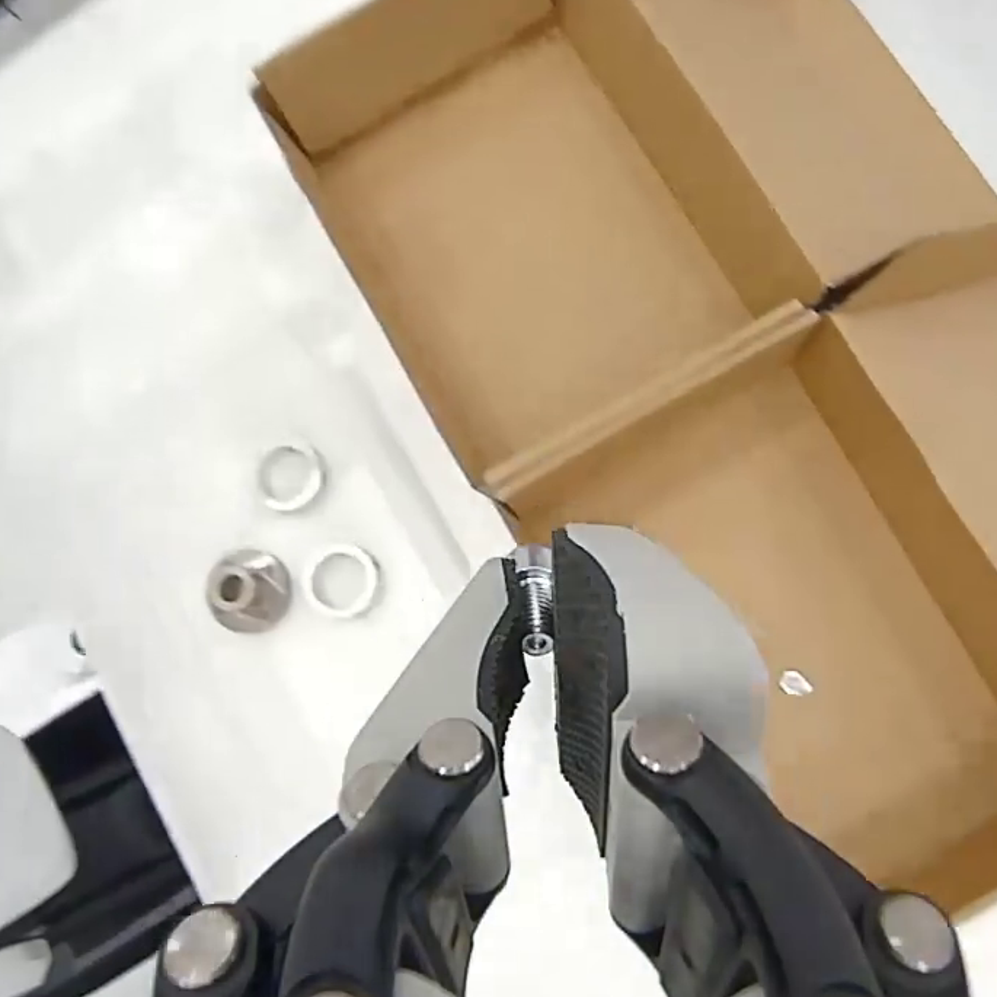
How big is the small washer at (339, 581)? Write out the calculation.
True size: about 5.1 cm
Opposite edges: (303, 581), (379, 581)
Size in the image = 379 - 303 = 76 px
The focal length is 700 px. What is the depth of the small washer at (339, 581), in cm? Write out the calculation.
Depth = focal length * true size / size in the image = 700 * 5.1 / 76 = 47.0 cm
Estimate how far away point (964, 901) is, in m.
0.353
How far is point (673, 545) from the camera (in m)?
0.447
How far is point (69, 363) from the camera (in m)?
0.501
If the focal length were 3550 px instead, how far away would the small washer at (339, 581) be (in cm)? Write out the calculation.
Depth = focal length * true size / size in the image = 3550 * 5.1 / 76 = 238.2 cm
